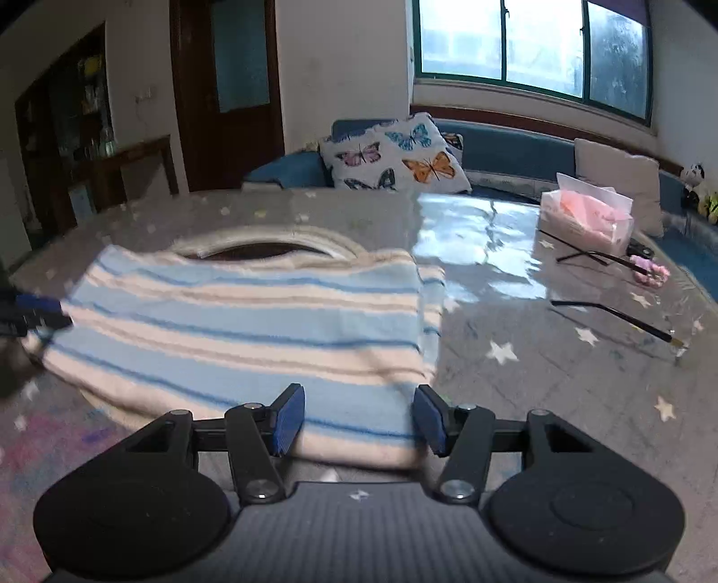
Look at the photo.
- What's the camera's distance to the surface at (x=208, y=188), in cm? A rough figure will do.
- 234 cm.
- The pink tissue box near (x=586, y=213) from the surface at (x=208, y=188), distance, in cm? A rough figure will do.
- 264 cm.
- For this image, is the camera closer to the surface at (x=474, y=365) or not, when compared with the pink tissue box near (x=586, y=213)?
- Yes.
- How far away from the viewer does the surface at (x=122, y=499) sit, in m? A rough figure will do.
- 0.04 m.
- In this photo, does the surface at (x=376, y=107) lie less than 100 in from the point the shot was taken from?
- Yes.
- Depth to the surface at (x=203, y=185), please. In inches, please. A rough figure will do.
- 90 in.
